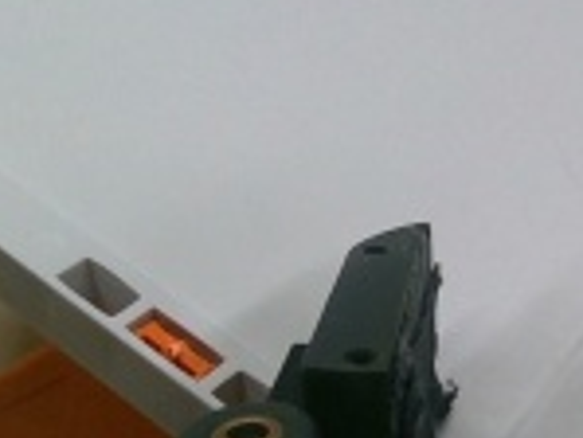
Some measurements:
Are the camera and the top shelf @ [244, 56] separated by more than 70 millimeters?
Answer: Yes.
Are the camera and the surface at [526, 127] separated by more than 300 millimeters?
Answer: No.
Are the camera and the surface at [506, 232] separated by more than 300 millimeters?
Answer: No.
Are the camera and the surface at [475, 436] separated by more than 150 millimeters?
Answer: No.
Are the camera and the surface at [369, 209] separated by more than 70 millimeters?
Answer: Yes.
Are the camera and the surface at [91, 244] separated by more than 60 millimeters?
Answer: Yes.
